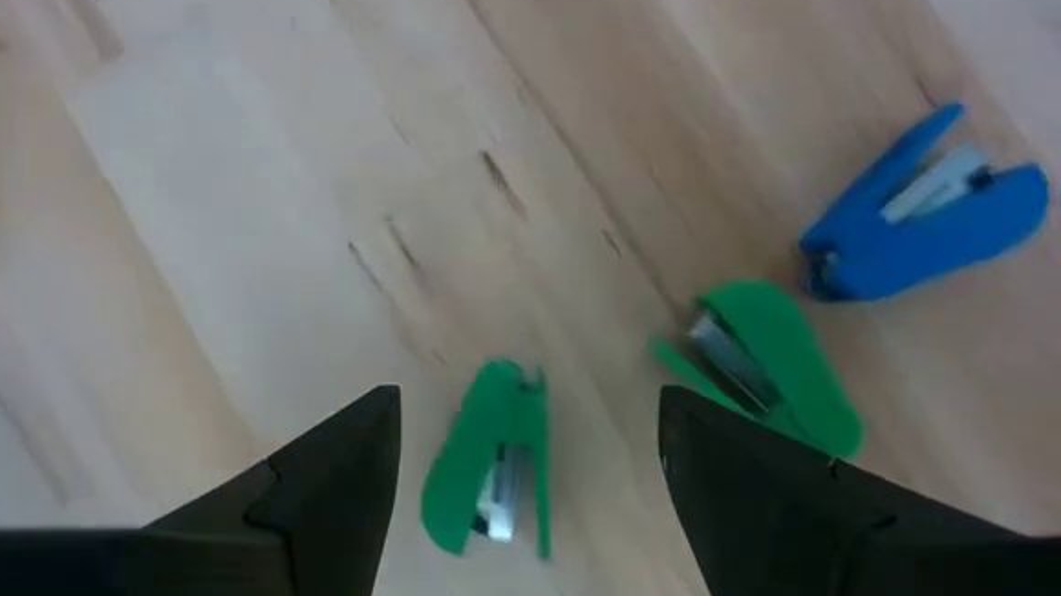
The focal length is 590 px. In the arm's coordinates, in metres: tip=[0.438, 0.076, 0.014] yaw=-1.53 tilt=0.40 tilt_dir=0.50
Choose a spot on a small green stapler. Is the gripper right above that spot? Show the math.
Small green stapler: at (491, 465)
Going straight down, the gripper lands at: (539, 401)
Error right in the image ≈ -0.010 m
Error up in the image ≈ -0.013 m
Image right, in the arm's axes = (cos(yaw), sin(yaw)) = (cos(-1.53), sin(-1.53)) = (0.041, -0.999)
Image up, in the arm's axes = (-sin(yaw), cos(yaw)) = (0.999, 0.041)
Move = error right × image right + error up × image up = -0.010 × (0.041, -0.999) + (-0.013) × (0.999, 0.041) = (-0.013, 0.009) m
Goal = tip + move = (0.438, 0.076) + (-0.013, 0.009) = (0.425, 0.085) m
Distance to move = √((-0.013)² + 0.009²) = 0.016 m
Lined up (within 0.02 m)? 0.016 < 0.02, so yes
